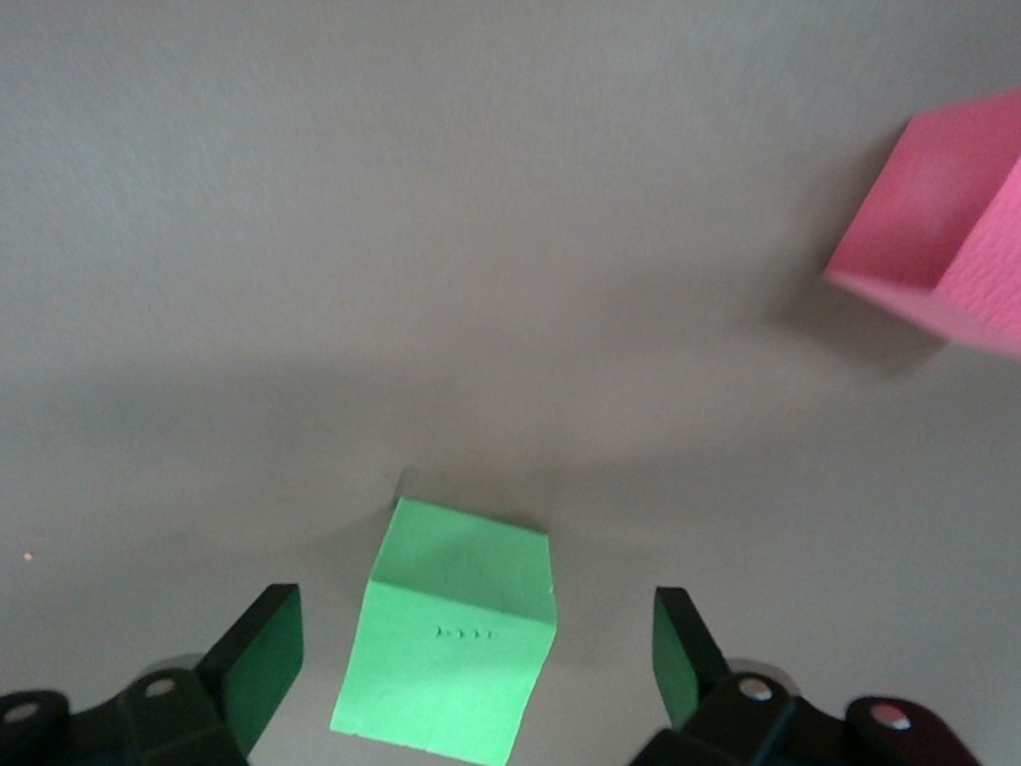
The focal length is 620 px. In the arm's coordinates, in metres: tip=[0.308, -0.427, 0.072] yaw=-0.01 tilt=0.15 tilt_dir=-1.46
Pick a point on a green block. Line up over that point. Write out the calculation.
Green block: at (452, 647)
Spot straight below the gripper: (485, 496)
Gap right in the picture ~ -0.011 m
Gap up in the picture ~ -0.026 m
Picture right, in the arm's axes = (cos(yaw), sin(yaw)) = (cos(-0.01), sin(-0.01)) = (1.000, -0.010)
Picture up, in the arm's axes = (-sin(yaw), cos(yaw)) = (0.010, 1.000)
Move = gap right * picture right + gap up * picture up = -0.011 * (1.000, -0.010) + (-0.026) * (0.010, 1.000) = (-0.011, -0.026) m
New position = tip + move = (0.308, -0.427) + (-0.011, -0.026) = (0.297, -0.453) m
Length of the move = sqrt((-0.011)**2 + (-0.026)**2) = 0.028 m
Lined up already (within 0.02 m)? 0.028 >= 0.02, so no
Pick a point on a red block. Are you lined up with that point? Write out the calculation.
Red block: at (940, 222)
Spot straight below the gripper: (485, 496)
Gap right in the picture ~ 0.134 m
Gap up in the picture ~ 0.101 m
Picture right, in the arm's axes = (cos(yaw), sin(yaw)) = (cos(-0.01), sin(-0.01)) = (1.000, -0.010)
Picture up, in the arm's axes = (-sin(yaw), cos(yaw)) = (0.010, 1.000)
Move = gap right * picture right + gap up * picture up = 0.134 * (1.000, -0.010) + 0.101 * (0.010, 1.000) = (0.135, 0.100) m
New position = tip + move = (0.308, -0.427) + (0.135, 0.100) = (0.443, -0.327) m
Length of the move = sqrt(0.135**2 + 0.100**2) = 0.168 m
Lined up (within 0.02 m)? 0.168 >= 0.02, so no
